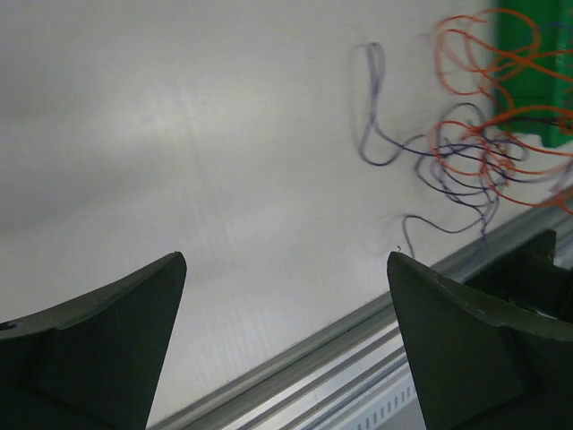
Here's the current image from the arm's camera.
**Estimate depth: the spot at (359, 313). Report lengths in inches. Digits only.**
13.5

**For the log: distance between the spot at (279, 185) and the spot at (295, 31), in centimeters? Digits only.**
10.8

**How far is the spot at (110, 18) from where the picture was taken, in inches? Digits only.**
7.4

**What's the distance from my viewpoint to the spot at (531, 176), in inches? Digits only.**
17.8

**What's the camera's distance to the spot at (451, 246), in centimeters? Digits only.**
39.7

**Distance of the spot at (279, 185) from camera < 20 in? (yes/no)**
yes

